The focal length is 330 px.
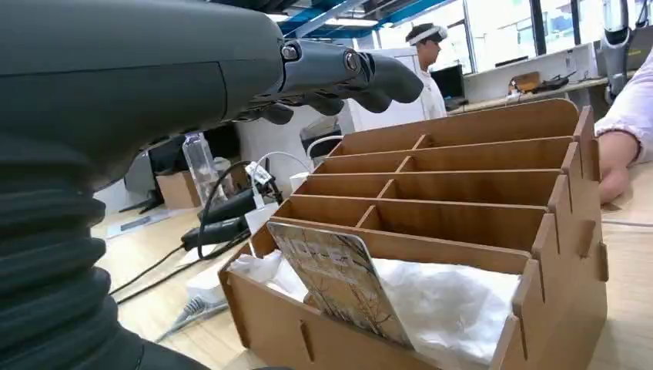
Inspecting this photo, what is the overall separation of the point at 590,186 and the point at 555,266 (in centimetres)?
6.8

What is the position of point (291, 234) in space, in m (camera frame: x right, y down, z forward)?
(-0.016, 0.019, 0.131)

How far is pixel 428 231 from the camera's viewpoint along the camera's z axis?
19.4 cm

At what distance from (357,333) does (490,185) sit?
0.109 m

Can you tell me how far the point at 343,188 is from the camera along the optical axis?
0.269 m

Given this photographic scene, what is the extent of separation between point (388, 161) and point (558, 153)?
114 mm

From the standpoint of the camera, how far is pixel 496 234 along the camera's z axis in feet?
0.546

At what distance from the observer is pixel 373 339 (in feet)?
0.457

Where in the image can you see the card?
(339, 281)

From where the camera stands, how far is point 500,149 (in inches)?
7.76

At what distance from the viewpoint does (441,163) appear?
229 millimetres

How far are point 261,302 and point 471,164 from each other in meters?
0.162

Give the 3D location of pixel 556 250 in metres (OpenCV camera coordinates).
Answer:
(0.095, 0.027, 0.138)

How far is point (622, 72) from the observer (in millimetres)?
1556

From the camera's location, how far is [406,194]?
0.742 ft
